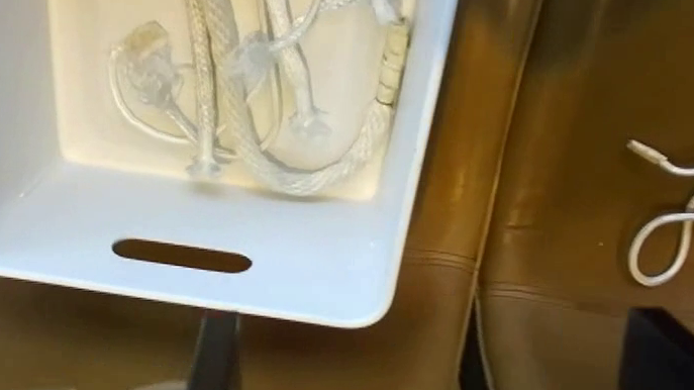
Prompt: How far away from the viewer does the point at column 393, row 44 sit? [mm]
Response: Approximately 544 millimeters.

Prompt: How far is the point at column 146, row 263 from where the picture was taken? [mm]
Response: Approximately 486 millimeters.

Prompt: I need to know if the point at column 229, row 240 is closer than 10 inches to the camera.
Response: No.

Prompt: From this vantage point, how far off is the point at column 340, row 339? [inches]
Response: Approximately 21.4 inches.

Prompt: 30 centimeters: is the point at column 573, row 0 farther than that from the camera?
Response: Yes.

